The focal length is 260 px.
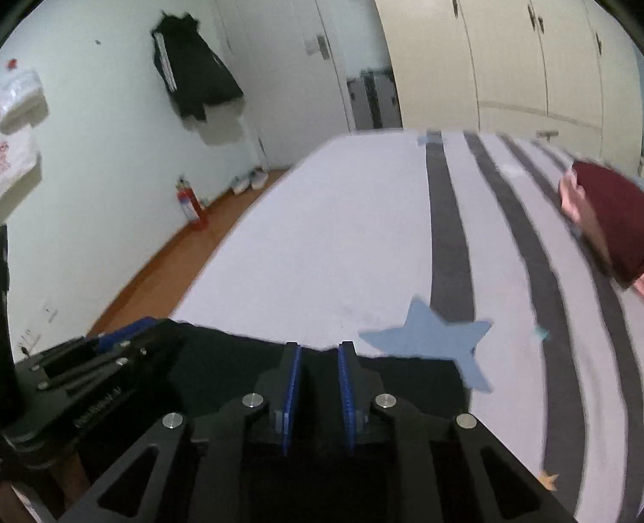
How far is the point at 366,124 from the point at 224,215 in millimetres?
1093

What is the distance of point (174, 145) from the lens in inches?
56.85

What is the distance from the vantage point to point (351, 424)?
0.215 feet

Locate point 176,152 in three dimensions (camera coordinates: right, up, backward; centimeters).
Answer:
(-95.9, 74.9, -147.0)

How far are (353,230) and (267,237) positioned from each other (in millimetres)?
117

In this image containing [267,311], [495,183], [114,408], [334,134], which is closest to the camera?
[114,408]

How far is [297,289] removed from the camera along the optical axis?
0.26 meters

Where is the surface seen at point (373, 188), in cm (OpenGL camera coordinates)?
(8.0, 11.6, -40.1)

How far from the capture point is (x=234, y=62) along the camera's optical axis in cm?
163.7

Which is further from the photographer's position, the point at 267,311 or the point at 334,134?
the point at 334,134

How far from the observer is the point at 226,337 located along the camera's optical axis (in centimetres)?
19.1

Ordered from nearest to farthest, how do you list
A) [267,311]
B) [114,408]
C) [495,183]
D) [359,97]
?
[114,408]
[267,311]
[495,183]
[359,97]

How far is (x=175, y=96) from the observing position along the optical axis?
48.86 inches

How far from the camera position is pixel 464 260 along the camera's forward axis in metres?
0.24

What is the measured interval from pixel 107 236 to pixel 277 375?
154.5 centimetres

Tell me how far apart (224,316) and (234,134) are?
2107 mm

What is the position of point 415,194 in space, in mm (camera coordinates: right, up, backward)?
(135, 99, -361)

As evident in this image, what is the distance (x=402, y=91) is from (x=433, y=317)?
4.129 ft

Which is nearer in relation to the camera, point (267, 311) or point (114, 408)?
point (114, 408)

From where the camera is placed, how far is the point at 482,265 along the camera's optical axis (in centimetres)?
22.7

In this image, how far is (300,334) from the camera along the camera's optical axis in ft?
0.71

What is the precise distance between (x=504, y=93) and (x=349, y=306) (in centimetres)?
134.9

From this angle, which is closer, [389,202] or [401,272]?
[401,272]
